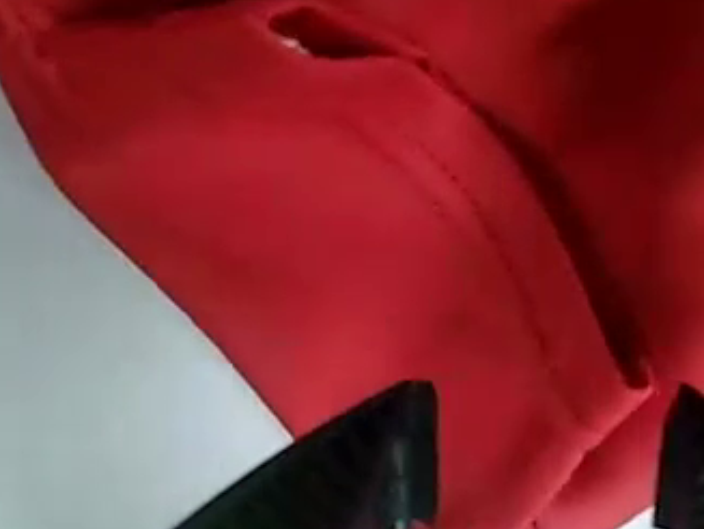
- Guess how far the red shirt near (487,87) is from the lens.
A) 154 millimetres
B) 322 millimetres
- A
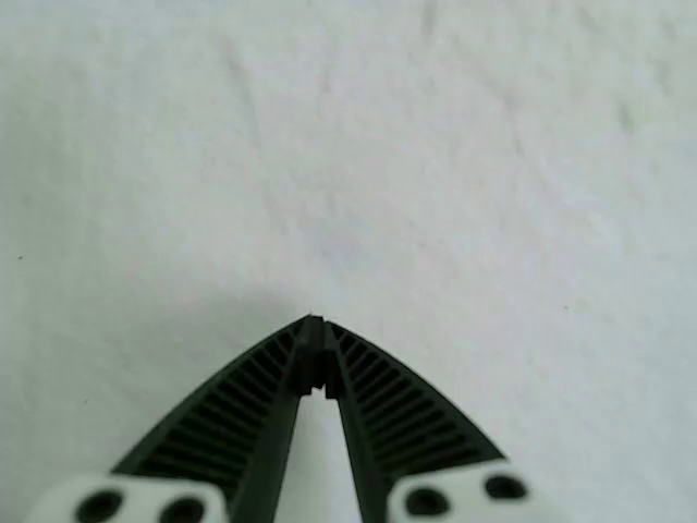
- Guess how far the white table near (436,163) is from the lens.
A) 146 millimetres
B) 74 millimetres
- A
